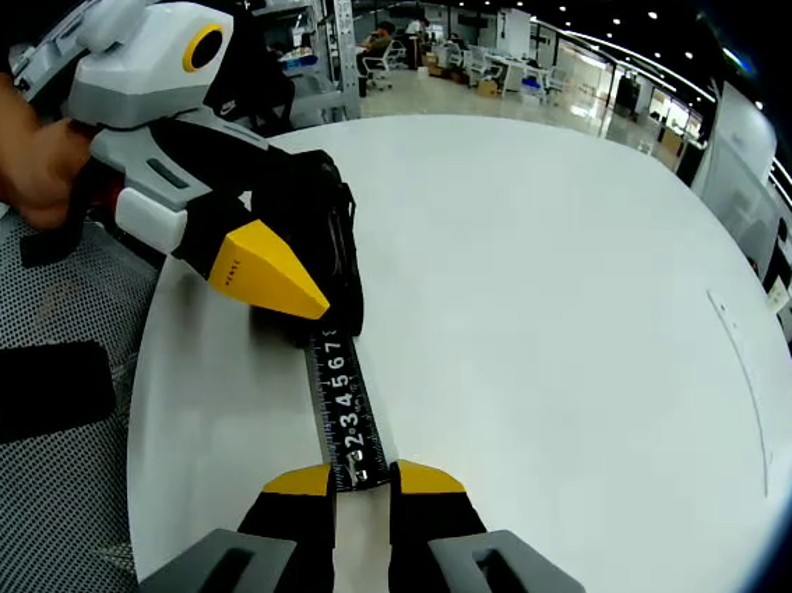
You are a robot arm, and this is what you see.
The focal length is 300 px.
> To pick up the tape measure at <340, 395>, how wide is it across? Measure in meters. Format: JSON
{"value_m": 0.024}
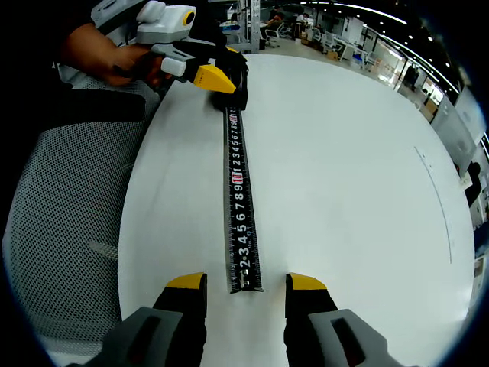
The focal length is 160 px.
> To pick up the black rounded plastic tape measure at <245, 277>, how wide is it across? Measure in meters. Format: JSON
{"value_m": 0.025}
